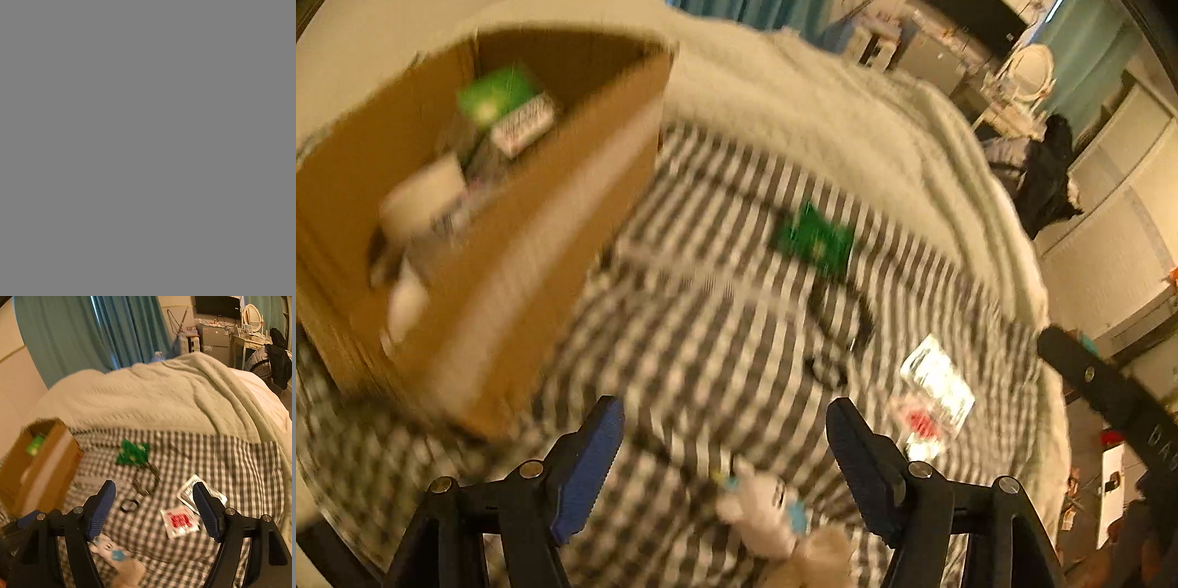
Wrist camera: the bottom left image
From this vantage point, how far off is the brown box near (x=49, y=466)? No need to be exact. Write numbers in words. twenty-six centimetres
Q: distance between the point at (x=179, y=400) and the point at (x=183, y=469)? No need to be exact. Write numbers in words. twenty-four centimetres
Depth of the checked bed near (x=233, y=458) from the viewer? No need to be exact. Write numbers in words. twenty-seven centimetres
